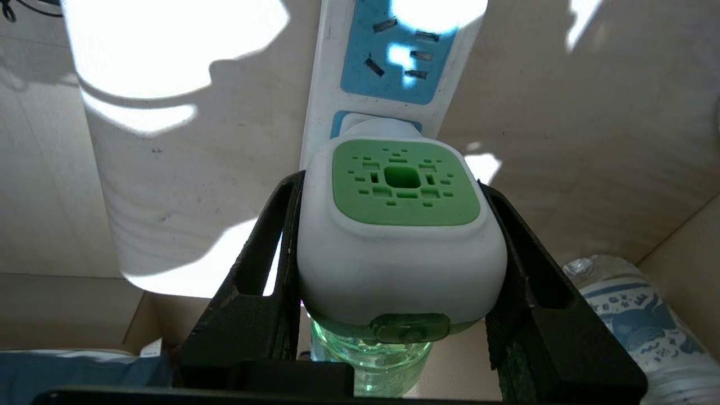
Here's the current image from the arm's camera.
- Tell me whether the point at 422,29 is closer to the camera than the point at 39,143.
- Yes.
- Hey, which is nearer the camera, the point at 161,356 or the point at 438,68?
- The point at 438,68.
- Estimate the camera's range to the point at 606,110. Use mm.
- 175 millimetres.
- Depth estimate for the point at 526,279, please. Use mm.
- 78 millimetres.
